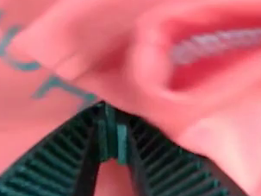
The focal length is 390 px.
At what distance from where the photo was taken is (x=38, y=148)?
10.8cm

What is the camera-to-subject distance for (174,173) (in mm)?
101

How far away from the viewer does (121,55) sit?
12.6 centimetres

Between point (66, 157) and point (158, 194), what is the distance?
0.028m

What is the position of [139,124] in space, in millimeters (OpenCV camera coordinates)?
(3, 8, 123)

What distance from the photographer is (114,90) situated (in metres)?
0.127

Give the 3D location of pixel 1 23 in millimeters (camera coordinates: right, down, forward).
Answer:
(-42, -25, 131)

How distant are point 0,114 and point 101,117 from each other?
0.123ft

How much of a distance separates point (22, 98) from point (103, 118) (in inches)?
1.20

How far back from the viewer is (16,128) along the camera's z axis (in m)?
0.141

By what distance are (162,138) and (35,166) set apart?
3.6 centimetres

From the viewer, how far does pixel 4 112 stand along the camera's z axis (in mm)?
139

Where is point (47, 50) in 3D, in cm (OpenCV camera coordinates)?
(-2.6, -1.5, 12.6)

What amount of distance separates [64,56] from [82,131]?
0.082 ft

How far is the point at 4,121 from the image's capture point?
14.0 centimetres

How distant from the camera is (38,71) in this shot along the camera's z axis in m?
0.133

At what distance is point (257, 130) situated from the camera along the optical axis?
133mm
